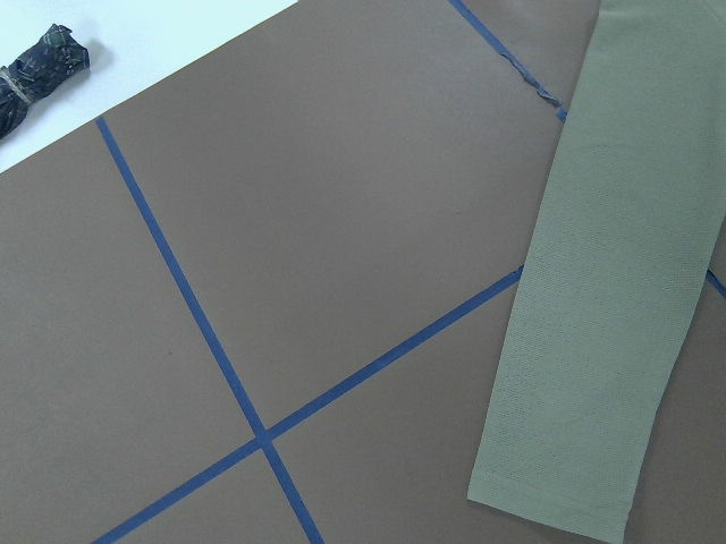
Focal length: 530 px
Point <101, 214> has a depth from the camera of 0.54 meters.
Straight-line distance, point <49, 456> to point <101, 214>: 0.23 meters.
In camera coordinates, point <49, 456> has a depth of 0.47 meters.
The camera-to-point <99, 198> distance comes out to 0.55 meters.
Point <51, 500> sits 0.45 meters from the camera.
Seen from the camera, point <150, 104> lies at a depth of 0.58 meters.
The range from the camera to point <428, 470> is 0.43 meters.
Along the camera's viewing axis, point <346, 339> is 0.47 meters out.
